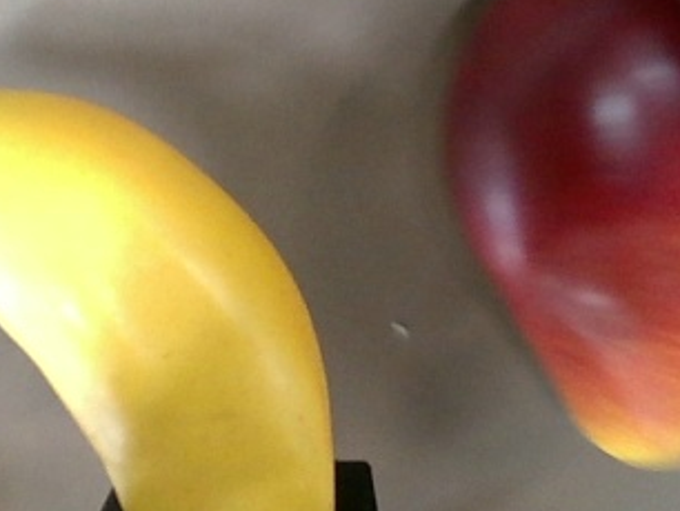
Need the farther of the point at <14, 309> and the point at <414, 285> from the camera.
point at <414, 285>
Are the camera and the point at <116, 412> more than 300 millimetres apart?
No
What distance is the point at <83, 254> from the camera at? I need it in mm.
121
Estimate the distance from the camera to the point at <325, 298>. I need it in mm.
227
How far does the point at <423, 152> lie from the point of view of this shot? I need it in mm.
212
How far away from the viewer does the point at <305, 109> sit? I need it in mm.
205
